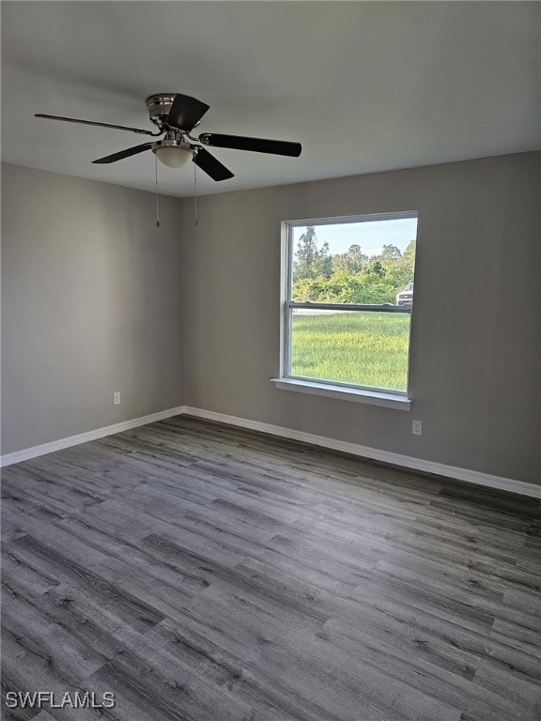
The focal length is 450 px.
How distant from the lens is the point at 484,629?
2035 mm

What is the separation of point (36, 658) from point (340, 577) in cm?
142

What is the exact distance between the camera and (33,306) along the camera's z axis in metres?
3.82

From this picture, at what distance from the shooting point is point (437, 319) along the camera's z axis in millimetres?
3561

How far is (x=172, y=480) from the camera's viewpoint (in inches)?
140

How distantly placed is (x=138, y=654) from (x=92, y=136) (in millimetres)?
2822

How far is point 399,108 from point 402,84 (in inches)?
11.0

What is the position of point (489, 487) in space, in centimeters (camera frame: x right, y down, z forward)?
(165, 96, 342)

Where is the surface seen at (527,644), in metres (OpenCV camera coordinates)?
(1.10, 1.22, 1.95)

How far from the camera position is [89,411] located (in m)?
4.38

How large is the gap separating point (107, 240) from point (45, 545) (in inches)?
111

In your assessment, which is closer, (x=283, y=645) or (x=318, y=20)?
(x=318, y=20)

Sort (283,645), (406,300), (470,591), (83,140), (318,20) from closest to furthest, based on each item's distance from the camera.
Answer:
(318,20) → (283,645) → (470,591) → (83,140) → (406,300)

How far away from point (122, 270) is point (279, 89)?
287 centimetres

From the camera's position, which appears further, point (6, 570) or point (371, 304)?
point (371, 304)

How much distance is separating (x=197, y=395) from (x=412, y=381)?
2.51 meters

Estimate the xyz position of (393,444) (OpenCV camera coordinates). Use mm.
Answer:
(1050, 720, 3891)

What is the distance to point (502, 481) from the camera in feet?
11.1

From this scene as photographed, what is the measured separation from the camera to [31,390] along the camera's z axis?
388 centimetres

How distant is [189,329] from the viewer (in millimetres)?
5176

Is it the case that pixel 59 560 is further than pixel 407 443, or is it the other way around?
pixel 407 443

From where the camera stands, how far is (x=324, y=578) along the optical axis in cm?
237

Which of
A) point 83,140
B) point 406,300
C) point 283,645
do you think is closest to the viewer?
point 283,645
